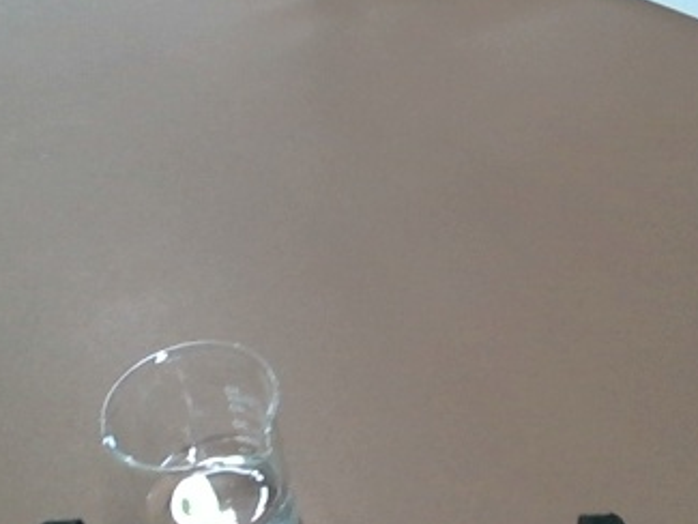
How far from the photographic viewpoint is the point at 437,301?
0.34m

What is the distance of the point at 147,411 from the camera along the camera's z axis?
25.9 centimetres

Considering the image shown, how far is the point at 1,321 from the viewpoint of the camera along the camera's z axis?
0.36 metres

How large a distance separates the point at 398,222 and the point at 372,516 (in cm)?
15.9

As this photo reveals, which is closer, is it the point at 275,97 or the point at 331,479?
the point at 331,479

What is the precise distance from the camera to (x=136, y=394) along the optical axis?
0.26 m

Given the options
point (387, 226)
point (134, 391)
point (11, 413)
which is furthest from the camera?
point (387, 226)

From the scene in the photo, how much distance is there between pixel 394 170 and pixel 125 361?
0.554ft

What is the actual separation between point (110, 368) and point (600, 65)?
342mm

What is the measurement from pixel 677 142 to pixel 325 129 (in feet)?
0.62

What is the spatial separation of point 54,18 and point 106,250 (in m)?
0.35

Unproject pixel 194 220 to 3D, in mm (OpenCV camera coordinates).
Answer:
(-74, -21, 406)

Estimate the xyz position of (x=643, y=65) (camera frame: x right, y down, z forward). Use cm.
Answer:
(18.0, -12.1, 49.5)

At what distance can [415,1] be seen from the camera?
616 mm

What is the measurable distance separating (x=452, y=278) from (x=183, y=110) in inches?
9.03

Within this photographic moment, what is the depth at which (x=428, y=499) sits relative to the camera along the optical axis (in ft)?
0.88

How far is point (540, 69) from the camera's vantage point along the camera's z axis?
503 millimetres

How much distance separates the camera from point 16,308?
36.5 cm

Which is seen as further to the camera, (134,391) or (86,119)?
(86,119)

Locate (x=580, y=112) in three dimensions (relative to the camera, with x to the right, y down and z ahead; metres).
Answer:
(0.130, -0.084, 0.456)

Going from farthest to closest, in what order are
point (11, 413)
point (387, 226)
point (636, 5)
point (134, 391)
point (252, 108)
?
point (636, 5) > point (252, 108) > point (387, 226) > point (11, 413) > point (134, 391)

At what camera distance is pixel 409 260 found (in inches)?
14.36

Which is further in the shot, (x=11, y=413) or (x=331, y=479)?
(x=11, y=413)
